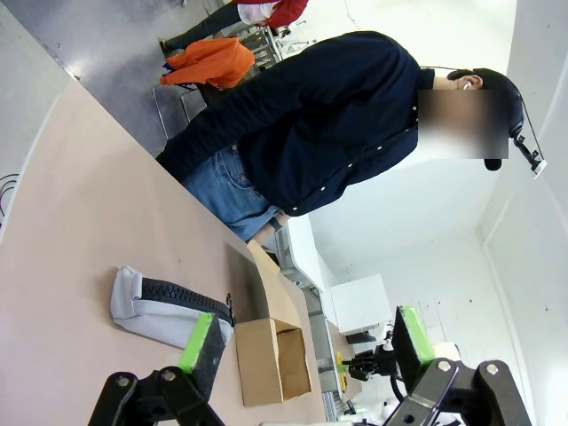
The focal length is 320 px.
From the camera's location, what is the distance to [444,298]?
3.167m

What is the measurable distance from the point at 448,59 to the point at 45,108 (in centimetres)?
289.3

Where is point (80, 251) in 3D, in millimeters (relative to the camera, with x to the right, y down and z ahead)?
(-250, 41, 337)

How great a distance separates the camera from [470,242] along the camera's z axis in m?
3.294

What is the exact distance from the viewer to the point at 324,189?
0.829 meters

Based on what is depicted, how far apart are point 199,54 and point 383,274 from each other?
9.628ft

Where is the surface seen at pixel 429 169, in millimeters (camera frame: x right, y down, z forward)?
(1228, -408, 2528)

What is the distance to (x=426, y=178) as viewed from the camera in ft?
8.560

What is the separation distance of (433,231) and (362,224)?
86.9cm

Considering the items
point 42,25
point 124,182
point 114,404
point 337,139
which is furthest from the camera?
point 42,25

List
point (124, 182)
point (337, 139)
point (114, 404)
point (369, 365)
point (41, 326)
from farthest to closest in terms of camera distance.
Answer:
point (369, 365), point (337, 139), point (124, 182), point (41, 326), point (114, 404)

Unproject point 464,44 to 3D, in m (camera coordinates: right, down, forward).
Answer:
(1.522, -1.465, 2.140)

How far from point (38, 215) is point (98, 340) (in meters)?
0.162

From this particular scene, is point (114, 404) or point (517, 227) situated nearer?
point (114, 404)

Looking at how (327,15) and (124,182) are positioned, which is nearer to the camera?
(124,182)

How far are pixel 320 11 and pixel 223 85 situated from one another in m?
1.048

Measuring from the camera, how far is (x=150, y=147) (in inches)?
77.02

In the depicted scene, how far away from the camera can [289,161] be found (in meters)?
0.774

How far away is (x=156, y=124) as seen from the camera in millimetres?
2088

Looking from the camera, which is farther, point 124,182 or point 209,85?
point 209,85

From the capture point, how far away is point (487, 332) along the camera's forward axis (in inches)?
111.45

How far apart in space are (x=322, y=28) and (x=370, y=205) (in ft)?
5.371

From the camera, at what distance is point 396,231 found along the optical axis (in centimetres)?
322.6
